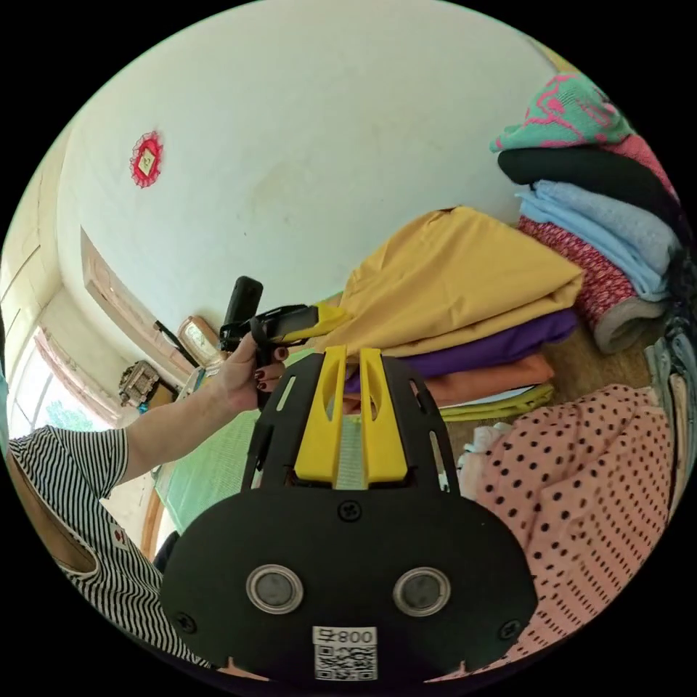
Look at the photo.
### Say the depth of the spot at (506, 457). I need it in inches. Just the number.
5.0

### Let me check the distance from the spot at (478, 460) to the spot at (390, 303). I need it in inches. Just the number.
7.8

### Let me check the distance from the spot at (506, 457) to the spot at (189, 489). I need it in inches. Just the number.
45.3

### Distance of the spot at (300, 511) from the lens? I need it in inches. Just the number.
1.7

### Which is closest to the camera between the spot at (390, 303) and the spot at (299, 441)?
spot at (299, 441)

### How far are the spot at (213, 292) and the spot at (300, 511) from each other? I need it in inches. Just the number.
42.6

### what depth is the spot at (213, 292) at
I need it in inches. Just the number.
32.8

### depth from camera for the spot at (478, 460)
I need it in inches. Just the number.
5.9

